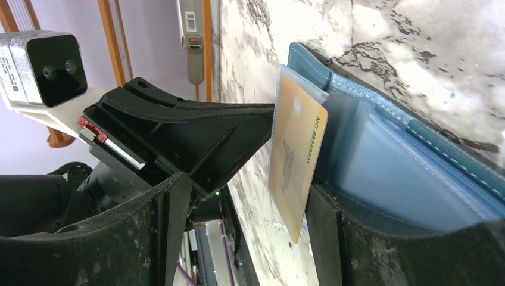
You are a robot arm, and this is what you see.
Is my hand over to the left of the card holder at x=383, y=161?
Yep
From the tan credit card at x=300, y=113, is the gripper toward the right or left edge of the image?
Left
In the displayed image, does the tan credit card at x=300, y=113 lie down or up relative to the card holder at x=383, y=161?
Up
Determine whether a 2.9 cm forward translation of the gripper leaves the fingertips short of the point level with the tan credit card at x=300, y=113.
Nope
